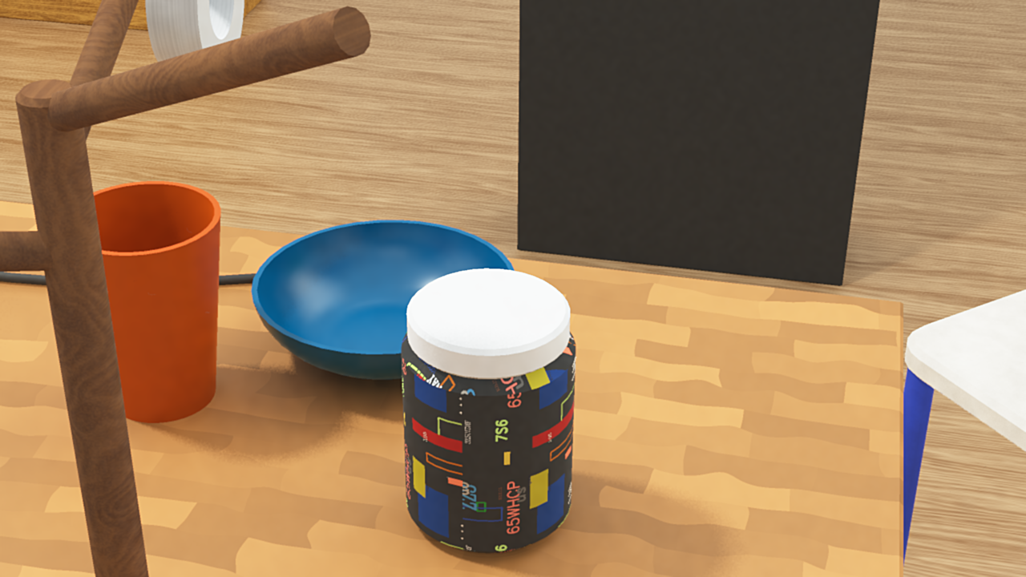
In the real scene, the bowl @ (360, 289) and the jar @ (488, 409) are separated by 24.7 cm, point to point.
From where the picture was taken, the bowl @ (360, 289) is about 88.7 cm away.
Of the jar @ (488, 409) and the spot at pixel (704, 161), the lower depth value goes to the jar @ (488, 409).
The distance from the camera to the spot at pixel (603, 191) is 249.0 cm.
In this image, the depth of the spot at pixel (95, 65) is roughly 50.6 cm.
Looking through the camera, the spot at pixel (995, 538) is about 195.7 cm away.
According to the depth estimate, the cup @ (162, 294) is 74.3 cm from the camera.
